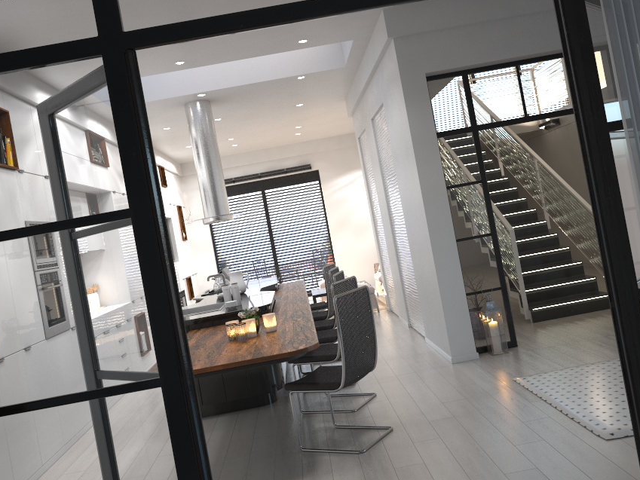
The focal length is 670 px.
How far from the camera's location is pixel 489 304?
247 inches

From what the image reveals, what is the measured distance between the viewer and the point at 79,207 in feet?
6.50

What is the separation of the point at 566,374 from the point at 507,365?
2.41 feet

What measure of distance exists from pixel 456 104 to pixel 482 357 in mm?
2411

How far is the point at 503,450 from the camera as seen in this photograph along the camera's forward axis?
3.93m

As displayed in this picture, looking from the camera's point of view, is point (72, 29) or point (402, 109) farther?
point (402, 109)

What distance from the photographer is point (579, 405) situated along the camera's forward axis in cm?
443

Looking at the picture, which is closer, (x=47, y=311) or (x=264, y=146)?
(x=47, y=311)

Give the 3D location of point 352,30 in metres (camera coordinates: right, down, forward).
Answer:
(0.32, -2.10, 6.65)

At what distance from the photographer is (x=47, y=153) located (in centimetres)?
198

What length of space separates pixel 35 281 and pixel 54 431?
0.45m

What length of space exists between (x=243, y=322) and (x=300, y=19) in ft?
9.69

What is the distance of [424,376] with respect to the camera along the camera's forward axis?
597 centimetres

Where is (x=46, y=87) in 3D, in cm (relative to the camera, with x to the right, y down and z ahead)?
(-82, -46, 197)

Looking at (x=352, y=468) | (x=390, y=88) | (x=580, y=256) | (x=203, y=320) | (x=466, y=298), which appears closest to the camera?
(x=352, y=468)

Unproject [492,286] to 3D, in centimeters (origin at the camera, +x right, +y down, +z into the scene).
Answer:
(165, 45, 646)

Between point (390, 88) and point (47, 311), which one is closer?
point (47, 311)

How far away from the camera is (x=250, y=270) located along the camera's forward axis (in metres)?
14.7

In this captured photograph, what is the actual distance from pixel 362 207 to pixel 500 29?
8.50 m

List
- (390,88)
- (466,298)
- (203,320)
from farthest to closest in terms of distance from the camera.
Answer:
1. (390,88)
2. (466,298)
3. (203,320)

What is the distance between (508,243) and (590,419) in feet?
12.2

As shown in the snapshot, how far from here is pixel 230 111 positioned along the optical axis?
960cm

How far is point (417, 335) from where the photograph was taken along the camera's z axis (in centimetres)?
793
